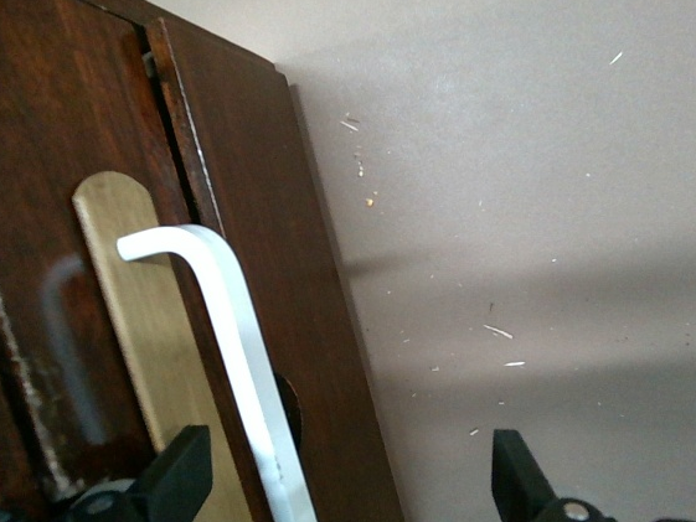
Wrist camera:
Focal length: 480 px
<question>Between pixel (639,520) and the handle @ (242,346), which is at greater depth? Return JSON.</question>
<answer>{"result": "pixel (639,520)"}</answer>
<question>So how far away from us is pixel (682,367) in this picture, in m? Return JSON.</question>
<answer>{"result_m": 0.240}</answer>
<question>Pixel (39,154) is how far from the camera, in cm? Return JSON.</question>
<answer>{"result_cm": 13.1}</answer>
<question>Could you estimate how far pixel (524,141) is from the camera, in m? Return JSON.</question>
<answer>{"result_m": 0.249}</answer>
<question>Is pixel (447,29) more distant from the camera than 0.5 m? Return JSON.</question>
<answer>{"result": false}</answer>
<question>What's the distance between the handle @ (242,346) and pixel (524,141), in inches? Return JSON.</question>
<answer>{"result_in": 7.3}</answer>
